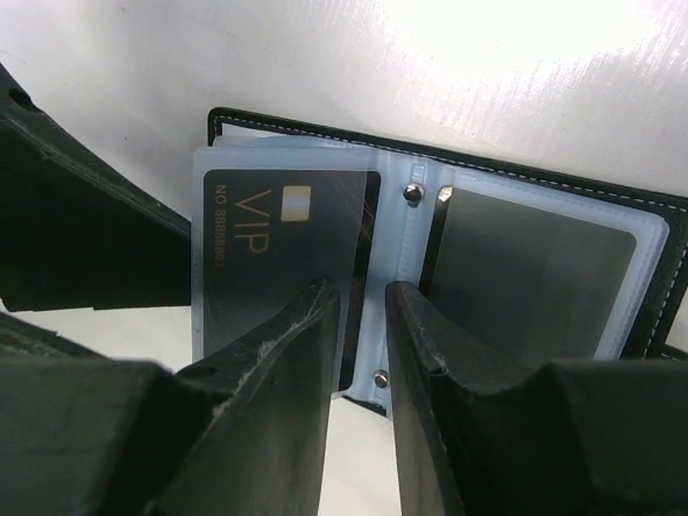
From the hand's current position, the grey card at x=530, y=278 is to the right.
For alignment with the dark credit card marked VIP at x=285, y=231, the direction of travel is left.
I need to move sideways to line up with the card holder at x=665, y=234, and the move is 8.0 cm right.
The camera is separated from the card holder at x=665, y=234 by 11.9 cm.
